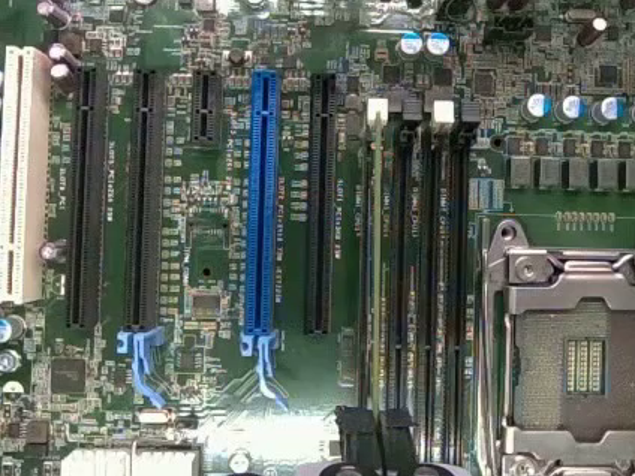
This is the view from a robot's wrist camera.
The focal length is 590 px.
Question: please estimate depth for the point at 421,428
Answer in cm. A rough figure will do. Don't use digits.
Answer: twenty-one centimetres

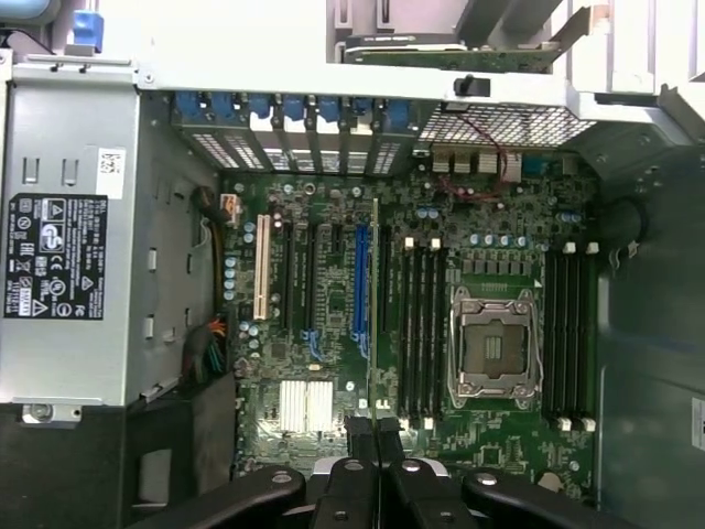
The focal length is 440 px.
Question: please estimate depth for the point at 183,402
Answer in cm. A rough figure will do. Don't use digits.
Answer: twenty-five centimetres

